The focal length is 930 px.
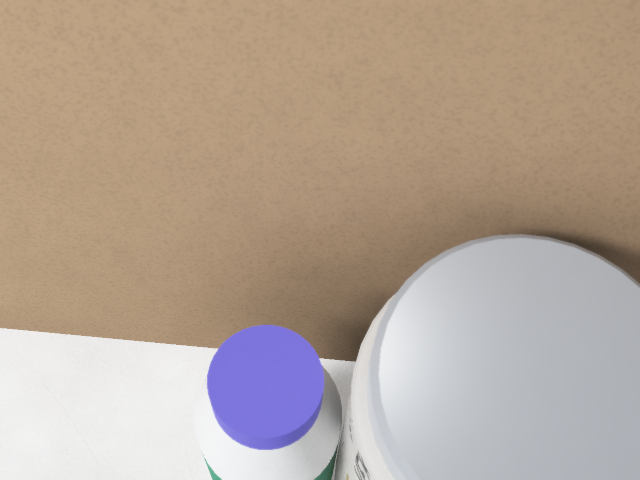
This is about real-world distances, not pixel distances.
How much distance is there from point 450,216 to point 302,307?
0.082 metres

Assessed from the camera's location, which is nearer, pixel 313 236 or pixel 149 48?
pixel 149 48

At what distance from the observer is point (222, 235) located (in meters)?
0.262

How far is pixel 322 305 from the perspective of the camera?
0.993ft

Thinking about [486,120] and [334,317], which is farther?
[334,317]

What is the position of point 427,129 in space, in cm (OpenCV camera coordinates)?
(2.4, -2.4, 20.4)

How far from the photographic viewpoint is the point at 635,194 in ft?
0.725

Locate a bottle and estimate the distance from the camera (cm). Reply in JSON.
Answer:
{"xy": [268, 409], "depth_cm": 23.5}

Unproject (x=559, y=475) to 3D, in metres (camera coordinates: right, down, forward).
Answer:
(0.053, 0.052, 0.206)

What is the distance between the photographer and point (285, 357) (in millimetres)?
241

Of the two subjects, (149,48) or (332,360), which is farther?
(332,360)

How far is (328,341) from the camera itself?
333 millimetres

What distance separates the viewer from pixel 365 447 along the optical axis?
22.6 cm

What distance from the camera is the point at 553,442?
0.209 meters

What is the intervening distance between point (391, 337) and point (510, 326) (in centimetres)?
2.9

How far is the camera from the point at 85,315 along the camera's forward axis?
0.332 meters

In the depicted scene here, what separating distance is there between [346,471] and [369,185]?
89mm

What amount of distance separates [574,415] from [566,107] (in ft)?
0.231
